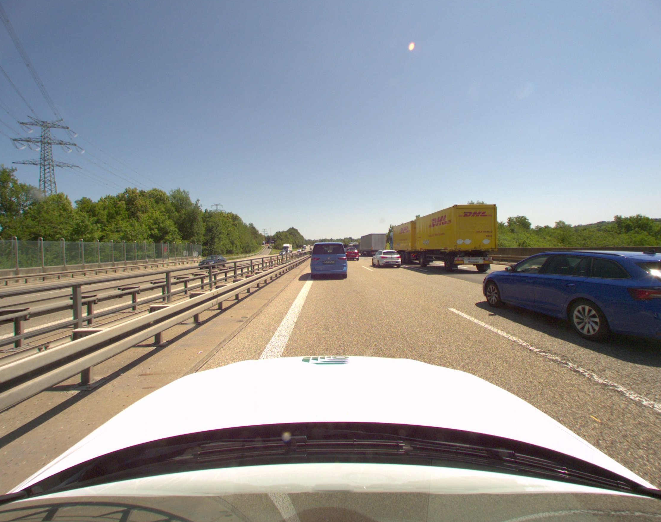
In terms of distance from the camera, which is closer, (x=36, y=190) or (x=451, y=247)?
(x=451, y=247)

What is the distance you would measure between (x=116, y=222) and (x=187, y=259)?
14.0 m

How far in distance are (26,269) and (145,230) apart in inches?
831

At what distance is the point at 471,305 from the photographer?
7.81 meters

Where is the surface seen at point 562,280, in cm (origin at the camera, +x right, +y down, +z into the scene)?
(420, 33, 542)

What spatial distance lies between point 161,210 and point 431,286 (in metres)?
54.3

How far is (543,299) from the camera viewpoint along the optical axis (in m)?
5.90

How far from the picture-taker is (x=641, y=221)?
73.0 meters

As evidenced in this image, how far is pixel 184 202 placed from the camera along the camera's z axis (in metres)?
53.6

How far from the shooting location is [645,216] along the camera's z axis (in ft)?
240

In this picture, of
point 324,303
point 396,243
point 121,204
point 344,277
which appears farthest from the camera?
point 121,204

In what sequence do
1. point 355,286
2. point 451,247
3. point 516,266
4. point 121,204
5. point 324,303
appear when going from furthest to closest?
point 121,204 → point 451,247 → point 355,286 → point 324,303 → point 516,266

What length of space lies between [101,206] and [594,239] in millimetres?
98298

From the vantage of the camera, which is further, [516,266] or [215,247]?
[215,247]

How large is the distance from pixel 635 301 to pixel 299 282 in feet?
36.2

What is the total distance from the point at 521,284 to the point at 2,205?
63317 millimetres

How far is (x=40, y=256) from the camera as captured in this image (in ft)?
77.7

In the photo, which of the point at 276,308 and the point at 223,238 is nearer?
the point at 276,308

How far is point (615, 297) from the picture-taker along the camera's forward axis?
4446 mm

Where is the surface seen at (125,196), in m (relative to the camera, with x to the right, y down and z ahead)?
(-41.03, -12.62, 55.53)

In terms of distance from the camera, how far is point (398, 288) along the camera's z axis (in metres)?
11.2

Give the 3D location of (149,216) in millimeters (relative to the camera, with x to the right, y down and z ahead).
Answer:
(-34635, -8442, 53637)

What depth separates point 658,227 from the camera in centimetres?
7232
